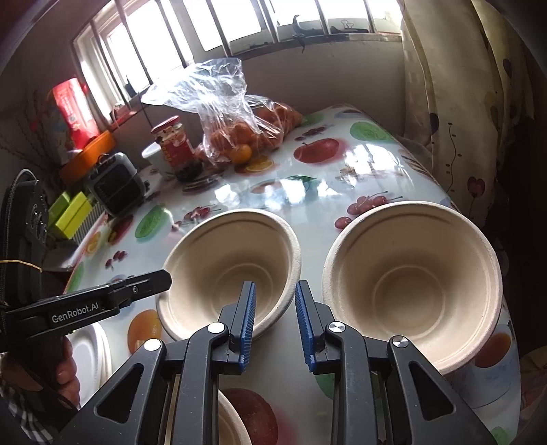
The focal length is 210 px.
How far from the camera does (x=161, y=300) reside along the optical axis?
0.153 meters

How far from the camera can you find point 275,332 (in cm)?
16.3

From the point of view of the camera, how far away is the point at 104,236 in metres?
0.387

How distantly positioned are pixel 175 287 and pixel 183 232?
14.0 cm

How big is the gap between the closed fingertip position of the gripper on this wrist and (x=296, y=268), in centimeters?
2.1

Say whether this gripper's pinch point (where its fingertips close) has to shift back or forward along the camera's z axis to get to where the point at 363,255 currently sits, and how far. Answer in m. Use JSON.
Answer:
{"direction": "forward", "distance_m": 0.022}

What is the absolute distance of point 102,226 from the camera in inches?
16.98

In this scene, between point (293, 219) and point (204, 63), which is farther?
point (204, 63)

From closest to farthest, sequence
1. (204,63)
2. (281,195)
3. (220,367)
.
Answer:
1. (220,367)
2. (281,195)
3. (204,63)

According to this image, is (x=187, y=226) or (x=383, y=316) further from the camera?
(x=187, y=226)

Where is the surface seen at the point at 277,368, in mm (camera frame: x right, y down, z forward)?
(4, 106, 141)

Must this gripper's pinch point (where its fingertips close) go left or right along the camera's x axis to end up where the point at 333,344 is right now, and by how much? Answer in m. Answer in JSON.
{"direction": "right", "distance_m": 0.023}

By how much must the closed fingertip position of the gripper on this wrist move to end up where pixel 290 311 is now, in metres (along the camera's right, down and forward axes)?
(0.014, 0.031, 0.044)

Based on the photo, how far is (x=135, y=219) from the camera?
37.8 centimetres

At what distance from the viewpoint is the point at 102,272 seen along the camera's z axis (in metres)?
0.296

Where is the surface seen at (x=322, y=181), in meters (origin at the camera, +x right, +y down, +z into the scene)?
(0.068, -0.071, 0.278)

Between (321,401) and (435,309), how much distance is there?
0.112m

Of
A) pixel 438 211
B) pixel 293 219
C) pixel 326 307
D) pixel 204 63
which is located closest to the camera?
pixel 326 307

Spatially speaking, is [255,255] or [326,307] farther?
[255,255]

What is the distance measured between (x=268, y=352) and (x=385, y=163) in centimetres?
27.4

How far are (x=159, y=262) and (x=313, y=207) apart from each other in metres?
0.222

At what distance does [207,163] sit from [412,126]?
1.885 ft

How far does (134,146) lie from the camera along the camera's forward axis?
2.066ft

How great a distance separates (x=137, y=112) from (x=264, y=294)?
769 mm

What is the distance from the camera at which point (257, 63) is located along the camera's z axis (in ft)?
1.423

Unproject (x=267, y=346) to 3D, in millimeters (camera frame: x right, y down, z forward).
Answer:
(-4, 93, 156)

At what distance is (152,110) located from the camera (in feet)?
1.791
